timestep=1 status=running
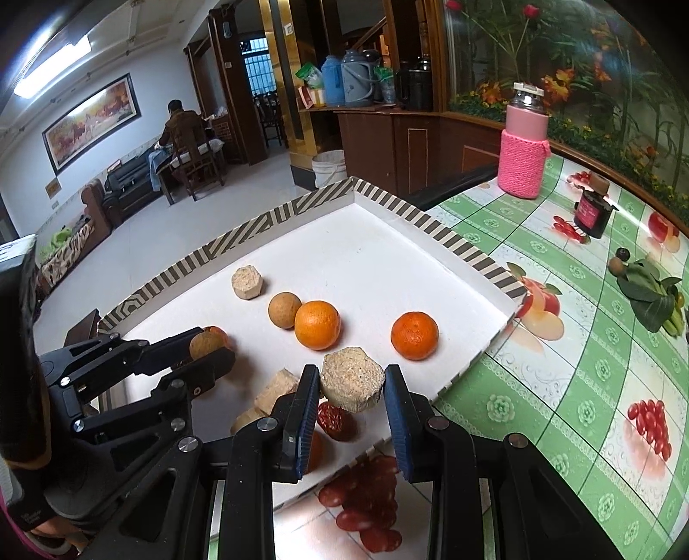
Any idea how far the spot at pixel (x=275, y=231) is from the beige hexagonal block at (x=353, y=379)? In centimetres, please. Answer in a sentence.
The distance of the spot at pixel (x=275, y=231) from the beige hexagonal block at (x=353, y=379) is about 20.4 centimeters.

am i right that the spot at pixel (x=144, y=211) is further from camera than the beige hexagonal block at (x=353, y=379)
Yep

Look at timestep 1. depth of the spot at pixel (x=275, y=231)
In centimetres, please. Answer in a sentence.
Looking through the camera, the spot at pixel (x=275, y=231) is about 26.5 centimeters away.

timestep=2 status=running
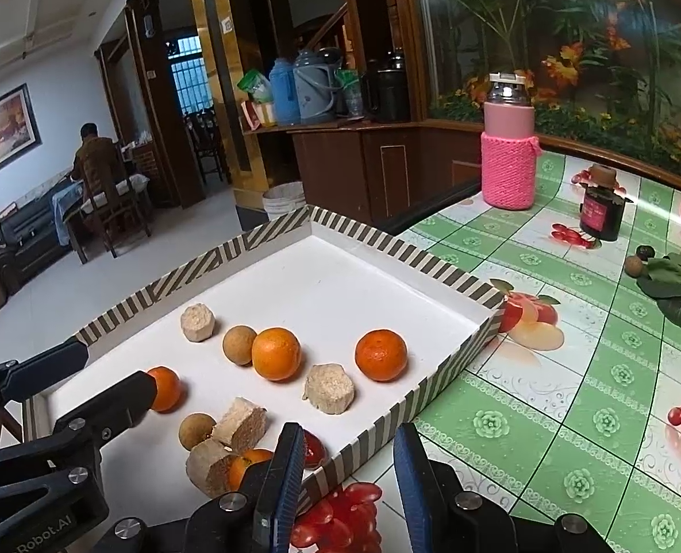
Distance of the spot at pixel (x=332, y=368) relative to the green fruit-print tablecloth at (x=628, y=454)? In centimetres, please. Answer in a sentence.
The distance of the green fruit-print tablecloth at (x=628, y=454) from the spot at pixel (x=332, y=368) is about 19.9 centimeters.

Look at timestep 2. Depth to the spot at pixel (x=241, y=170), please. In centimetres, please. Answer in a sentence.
From the lens, the spot at pixel (x=241, y=170) is about 219.4 centimeters away.

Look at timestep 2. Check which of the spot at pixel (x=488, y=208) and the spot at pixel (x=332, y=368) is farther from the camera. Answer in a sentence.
Comparing how far the spot at pixel (x=488, y=208) and the spot at pixel (x=332, y=368) are from the camera, the farther is the spot at pixel (x=488, y=208).

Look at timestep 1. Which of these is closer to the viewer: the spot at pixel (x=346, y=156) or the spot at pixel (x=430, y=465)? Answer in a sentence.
In the depth comparison of the spot at pixel (x=346, y=156) and the spot at pixel (x=430, y=465), the closer one is the spot at pixel (x=430, y=465).

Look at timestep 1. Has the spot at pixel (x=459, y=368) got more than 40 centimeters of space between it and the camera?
Nope

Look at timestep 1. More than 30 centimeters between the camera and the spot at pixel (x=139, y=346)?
Nope

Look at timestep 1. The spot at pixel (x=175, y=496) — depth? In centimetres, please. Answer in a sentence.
The camera is separated from the spot at pixel (x=175, y=496) by 4.3 centimeters.

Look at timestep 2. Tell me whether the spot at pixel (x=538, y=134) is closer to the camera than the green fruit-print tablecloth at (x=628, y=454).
Nope

